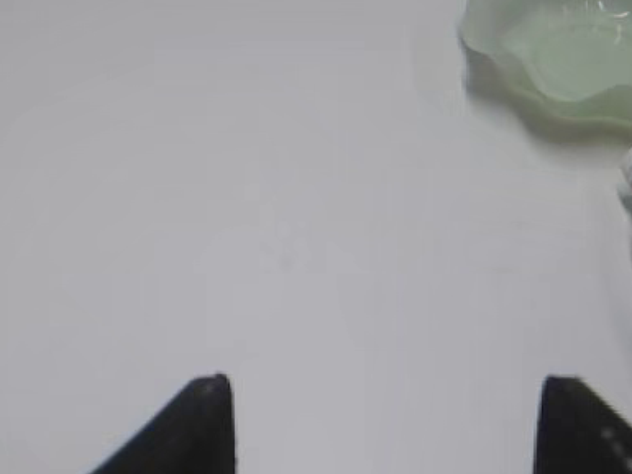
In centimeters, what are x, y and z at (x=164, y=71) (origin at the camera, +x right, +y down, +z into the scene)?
(-10.7, -11.8, 58.1)

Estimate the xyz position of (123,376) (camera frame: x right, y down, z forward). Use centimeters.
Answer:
(-9.6, 7.0, 41.3)

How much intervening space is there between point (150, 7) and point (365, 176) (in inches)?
9.95

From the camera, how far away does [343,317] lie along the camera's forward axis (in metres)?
0.430

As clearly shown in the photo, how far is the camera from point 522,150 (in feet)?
1.676

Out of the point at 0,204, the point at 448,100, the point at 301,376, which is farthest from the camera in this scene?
the point at 448,100

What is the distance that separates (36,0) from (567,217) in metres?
0.442

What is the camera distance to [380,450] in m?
0.379

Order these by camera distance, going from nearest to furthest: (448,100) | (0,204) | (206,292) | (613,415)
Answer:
(613,415) < (206,292) < (0,204) < (448,100)

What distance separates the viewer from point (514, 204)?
18.88 inches

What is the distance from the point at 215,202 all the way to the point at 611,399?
9.81 inches

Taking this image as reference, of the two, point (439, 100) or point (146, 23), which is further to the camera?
point (146, 23)

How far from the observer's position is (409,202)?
0.484m

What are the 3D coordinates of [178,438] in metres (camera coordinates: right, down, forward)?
(-0.016, 0.024, 0.098)

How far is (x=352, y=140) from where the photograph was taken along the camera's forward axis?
0.524 metres

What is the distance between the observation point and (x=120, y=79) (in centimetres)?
57.6

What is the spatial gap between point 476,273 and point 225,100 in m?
0.219

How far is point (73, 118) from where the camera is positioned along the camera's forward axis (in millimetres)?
549

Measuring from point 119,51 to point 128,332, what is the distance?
9.99 inches

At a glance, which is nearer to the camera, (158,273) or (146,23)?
(158,273)

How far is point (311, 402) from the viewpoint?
39.7 cm

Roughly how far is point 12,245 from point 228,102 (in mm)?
169
